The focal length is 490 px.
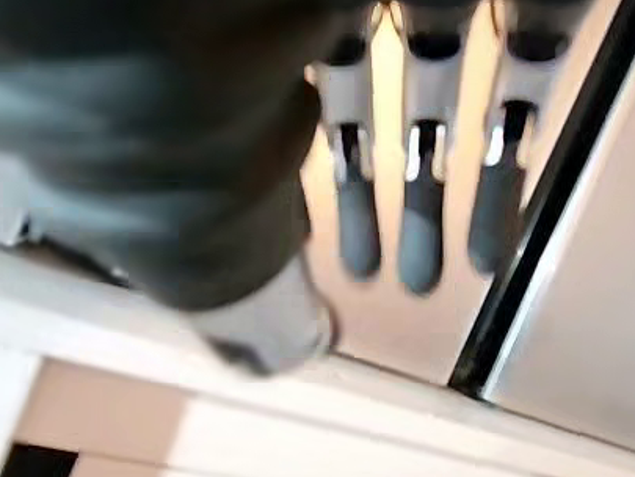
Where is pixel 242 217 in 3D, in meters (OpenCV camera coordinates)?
(-0.012, -0.003, 0.078)

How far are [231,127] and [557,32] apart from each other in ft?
0.322

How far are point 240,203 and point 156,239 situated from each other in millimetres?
13

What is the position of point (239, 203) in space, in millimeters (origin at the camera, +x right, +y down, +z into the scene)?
(-11, -5, 72)

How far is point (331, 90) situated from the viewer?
0.143 metres

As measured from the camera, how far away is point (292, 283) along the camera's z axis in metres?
0.116

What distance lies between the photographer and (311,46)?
0.210 ft

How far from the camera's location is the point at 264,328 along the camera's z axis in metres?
0.121

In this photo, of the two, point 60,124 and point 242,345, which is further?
point 242,345

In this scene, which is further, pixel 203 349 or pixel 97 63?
pixel 203 349

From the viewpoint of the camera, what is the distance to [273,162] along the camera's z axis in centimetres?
6.3

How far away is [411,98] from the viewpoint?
0.153m

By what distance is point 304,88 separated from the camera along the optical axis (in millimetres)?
71

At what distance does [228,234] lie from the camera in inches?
3.24

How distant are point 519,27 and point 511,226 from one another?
61mm

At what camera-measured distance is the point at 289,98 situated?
2.47 inches

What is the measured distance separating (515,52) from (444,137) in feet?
0.114

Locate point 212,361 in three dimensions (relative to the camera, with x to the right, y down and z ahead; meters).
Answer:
(-0.035, 0.041, 0.164)

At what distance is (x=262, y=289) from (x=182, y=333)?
69 mm
